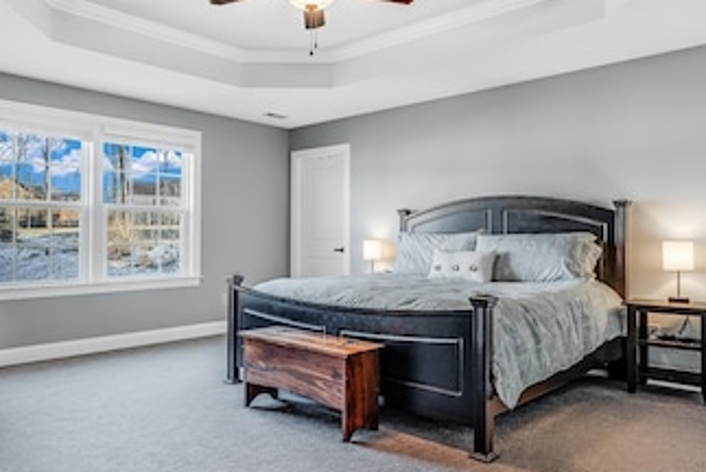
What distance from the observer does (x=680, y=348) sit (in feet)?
14.5

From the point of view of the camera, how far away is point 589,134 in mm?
5124

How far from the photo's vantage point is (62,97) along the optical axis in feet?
17.2

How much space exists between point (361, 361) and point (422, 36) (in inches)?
110

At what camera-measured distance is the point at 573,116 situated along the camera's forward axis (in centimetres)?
521

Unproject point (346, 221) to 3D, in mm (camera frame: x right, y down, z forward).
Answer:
(-91, -158, 6860)

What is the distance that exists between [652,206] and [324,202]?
3515mm

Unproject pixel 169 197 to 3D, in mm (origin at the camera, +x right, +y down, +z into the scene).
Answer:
(-1906, -395, 6225)

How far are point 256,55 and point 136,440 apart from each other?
11.5 feet

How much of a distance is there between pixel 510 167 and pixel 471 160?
0.40 metres

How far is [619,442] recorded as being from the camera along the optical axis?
338 centimetres

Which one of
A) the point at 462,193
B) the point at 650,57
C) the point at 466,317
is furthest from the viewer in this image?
the point at 462,193

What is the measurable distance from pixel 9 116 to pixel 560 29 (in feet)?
14.1

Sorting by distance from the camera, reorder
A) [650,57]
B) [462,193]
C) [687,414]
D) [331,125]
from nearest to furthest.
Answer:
[687,414] → [650,57] → [462,193] → [331,125]

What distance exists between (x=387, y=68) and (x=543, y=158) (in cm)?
153

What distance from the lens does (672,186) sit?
4715mm

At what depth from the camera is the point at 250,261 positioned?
699 centimetres

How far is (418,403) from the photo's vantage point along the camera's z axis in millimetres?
3347

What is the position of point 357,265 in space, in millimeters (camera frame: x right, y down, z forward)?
(29, 320, 6705)

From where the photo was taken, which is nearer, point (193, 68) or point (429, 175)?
point (193, 68)

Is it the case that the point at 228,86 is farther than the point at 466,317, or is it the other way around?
the point at 228,86

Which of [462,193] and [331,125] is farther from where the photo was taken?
[331,125]

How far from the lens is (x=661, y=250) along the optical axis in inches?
187
